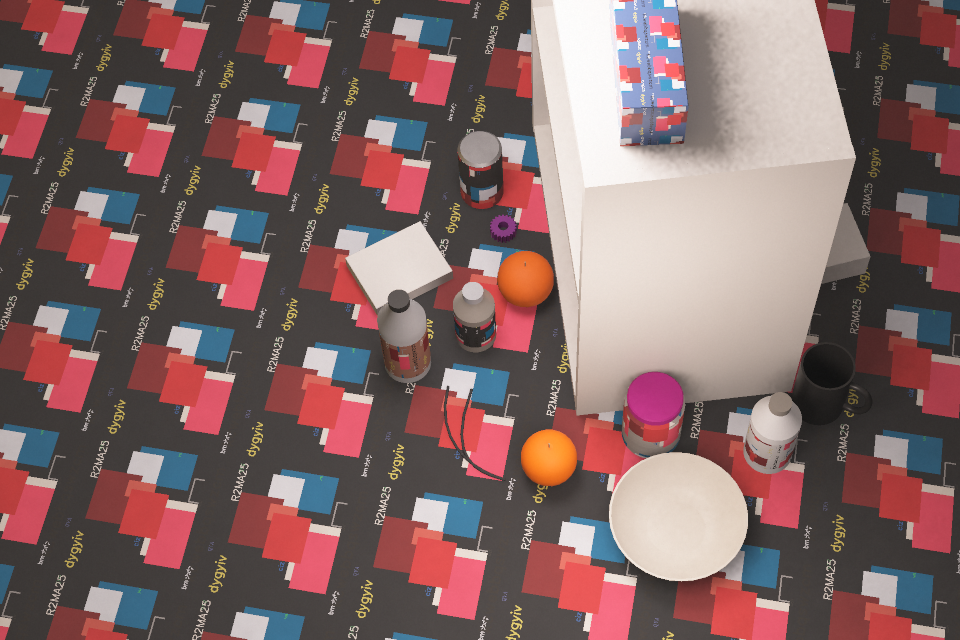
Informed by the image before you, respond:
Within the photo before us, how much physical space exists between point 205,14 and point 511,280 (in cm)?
75.4

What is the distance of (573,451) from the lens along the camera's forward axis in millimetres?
2402

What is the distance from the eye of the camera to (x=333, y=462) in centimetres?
246.7

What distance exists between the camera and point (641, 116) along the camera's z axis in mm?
1946

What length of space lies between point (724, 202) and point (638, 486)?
1.746 feet

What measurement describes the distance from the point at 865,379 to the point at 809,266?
38.0 centimetres

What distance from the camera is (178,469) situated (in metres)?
2.470

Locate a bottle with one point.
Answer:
[474,318]

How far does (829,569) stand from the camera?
2366 mm

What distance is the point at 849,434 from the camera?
2.462m

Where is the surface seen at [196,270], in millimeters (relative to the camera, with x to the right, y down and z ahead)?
(-429, -75, 2629)

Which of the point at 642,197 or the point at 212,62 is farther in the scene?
the point at 212,62

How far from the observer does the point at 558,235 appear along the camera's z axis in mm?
2618

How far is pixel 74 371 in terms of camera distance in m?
2.552

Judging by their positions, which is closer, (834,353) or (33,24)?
(834,353)

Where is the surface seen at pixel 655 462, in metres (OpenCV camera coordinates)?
(0.243, 0.198, 2.407)

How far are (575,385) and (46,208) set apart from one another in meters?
0.875

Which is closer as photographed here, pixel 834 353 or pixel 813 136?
pixel 813 136
